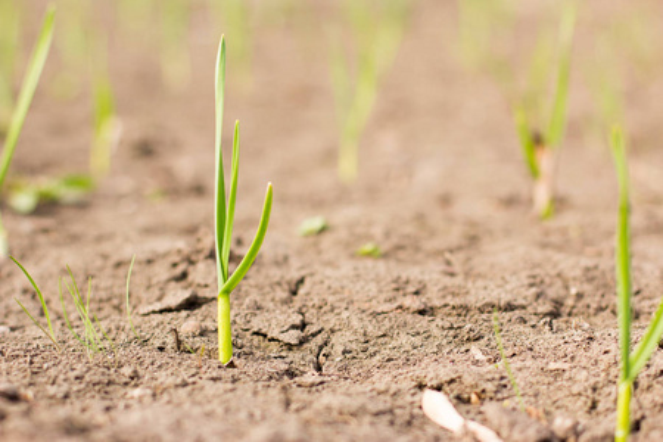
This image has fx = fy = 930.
**Question:** Guess the length of the pale stem base at <224, 329>. Answer in centimeters. Digits only.
**Answer:** 3.2

**Question:** Tell me the width of the green seedling sprout at <229, 220> in the real world. Answer in centimeters. Digits only.
**Answer:** 2.3

**Question:** Jaw opening for the pale stem base at <224, 329> in centimeters? Digits only.
**Answer:** 0.5

**Question:** So how far away from us is the green leaf blade at <220, 165> in this picture in centimeters? Digits only.
**Answer:** 40.2

**Question:** Teleop here, how wide is the blade of grass at <623, 255> so I can set the jaws in centimeters? Digits only.
**Answer:** 0.6

